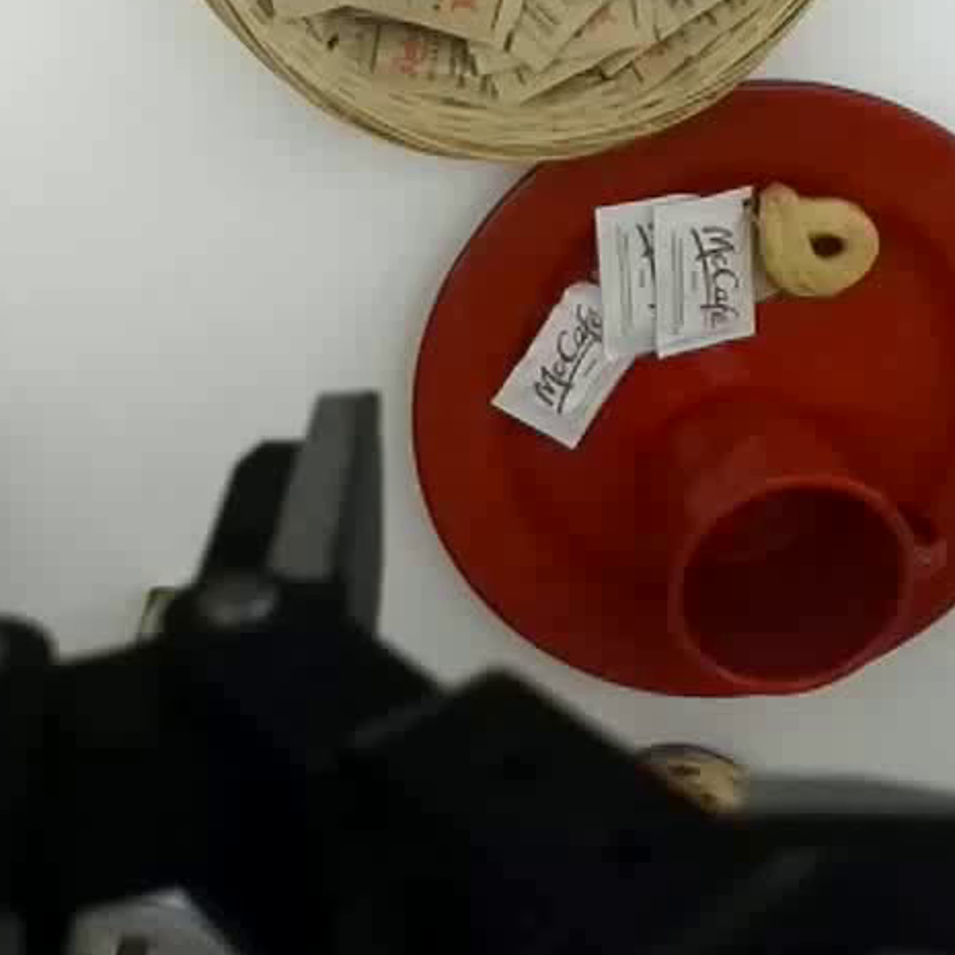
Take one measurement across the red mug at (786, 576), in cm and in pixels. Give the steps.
Real span ~ 11.2 cm
Opposite edges: (659, 457), (872, 656)
Apparent span = sqrt((872 - 659)**2 + (656 - 457)**2) = 291 px
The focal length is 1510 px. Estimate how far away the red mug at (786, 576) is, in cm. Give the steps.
Depth = focal length * real span / apparent span = 1510 * 11.2 / 291 = 58.1 cm
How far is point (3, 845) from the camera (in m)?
0.09
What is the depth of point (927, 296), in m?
0.61
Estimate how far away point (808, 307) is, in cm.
61.3
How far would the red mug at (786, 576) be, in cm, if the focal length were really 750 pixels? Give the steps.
Depth = focal length * real span / apparent span = 750 * 11.2 / 291 = 28.9 cm
